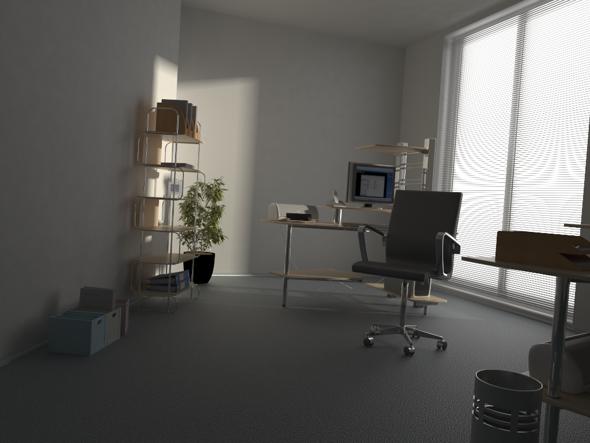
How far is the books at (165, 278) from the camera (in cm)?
423.9
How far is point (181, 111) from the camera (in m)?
4.13
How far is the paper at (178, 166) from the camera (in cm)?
430.9
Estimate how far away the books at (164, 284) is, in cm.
424.0
